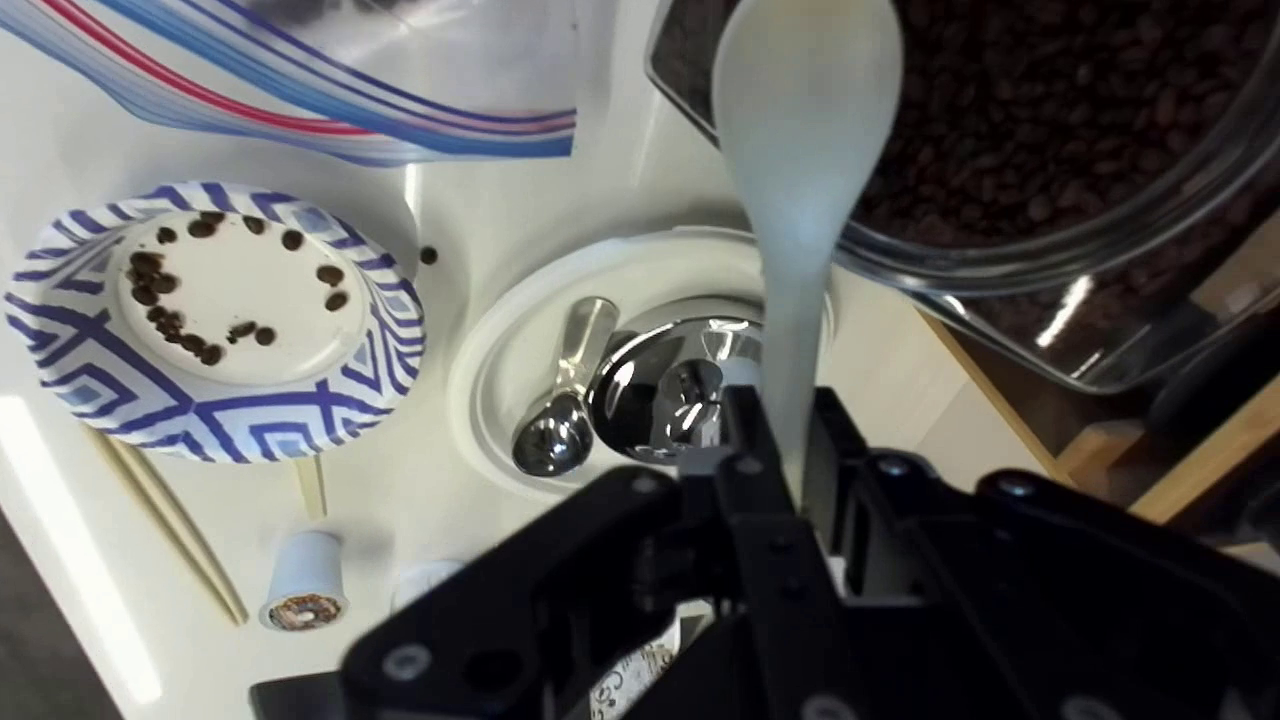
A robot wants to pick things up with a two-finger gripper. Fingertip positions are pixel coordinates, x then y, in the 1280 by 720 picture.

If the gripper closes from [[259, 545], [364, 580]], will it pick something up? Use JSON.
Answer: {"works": true}

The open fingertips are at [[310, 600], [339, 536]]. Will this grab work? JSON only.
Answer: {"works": true}

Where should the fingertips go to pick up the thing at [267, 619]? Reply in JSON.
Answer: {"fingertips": [[241, 574], [365, 565]]}

